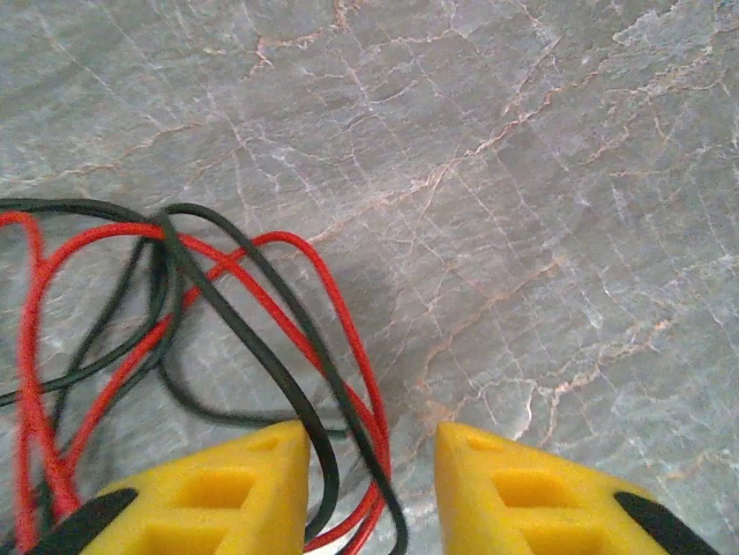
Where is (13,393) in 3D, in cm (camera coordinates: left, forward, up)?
(11.4, 14.1, -3.8)

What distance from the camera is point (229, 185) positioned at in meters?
0.15

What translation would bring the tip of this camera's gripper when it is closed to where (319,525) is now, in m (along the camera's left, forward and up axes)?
(0.017, 0.046, -0.043)

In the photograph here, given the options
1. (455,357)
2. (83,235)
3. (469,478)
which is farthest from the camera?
(455,357)

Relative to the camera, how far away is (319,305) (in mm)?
151

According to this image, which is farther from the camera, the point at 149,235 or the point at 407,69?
the point at 407,69

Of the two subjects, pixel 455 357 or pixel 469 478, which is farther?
pixel 455 357

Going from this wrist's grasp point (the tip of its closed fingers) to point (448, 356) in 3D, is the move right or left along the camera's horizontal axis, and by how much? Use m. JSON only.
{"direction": "right", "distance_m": 0.025}

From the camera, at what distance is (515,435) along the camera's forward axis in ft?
0.50

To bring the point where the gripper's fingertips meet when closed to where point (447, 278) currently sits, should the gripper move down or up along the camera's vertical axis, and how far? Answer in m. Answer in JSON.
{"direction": "up", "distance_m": 0.034}

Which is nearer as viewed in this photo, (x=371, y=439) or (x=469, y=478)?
(x=469, y=478)

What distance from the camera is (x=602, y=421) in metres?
0.15

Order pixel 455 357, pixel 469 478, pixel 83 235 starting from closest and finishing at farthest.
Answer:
pixel 469 478, pixel 83 235, pixel 455 357

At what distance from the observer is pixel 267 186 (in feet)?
0.50

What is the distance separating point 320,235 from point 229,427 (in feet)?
0.23

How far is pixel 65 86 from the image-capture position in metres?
0.15

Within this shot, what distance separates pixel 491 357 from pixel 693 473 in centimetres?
8.1

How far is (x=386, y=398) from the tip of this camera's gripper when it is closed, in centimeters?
5.7

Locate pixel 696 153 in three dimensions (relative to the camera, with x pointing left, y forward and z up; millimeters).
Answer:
(-118, 163, 44)

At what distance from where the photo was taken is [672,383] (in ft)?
0.51

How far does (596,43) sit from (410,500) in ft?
0.57

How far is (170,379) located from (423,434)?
8.5 centimetres

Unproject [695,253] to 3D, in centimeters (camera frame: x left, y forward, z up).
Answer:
(-11.5, 16.0, 0.7)

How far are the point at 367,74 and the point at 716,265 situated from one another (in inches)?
5.58

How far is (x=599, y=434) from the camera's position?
6.04 inches

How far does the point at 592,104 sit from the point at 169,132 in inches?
5.89

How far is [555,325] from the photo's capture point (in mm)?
155
